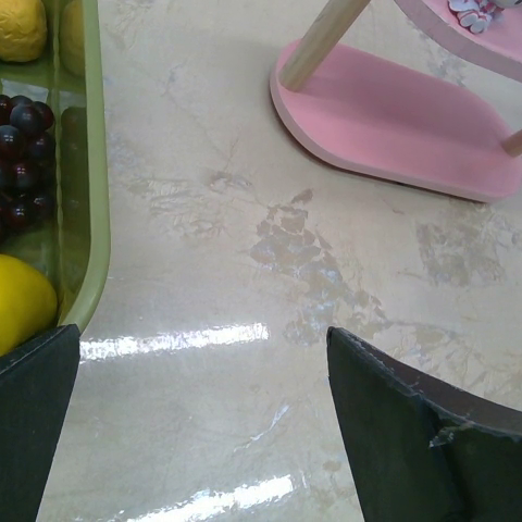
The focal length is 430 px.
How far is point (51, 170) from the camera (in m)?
0.306
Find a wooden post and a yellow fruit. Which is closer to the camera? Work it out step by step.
Wooden post: at (334, 21), depth ≈ 38.5 cm
Yellow fruit: at (13, 24), depth ≈ 31.5 cm
Comparison: 31.5 < 38.5
Closer to the camera: yellow fruit
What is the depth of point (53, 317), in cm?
27.9
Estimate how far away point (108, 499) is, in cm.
29.5
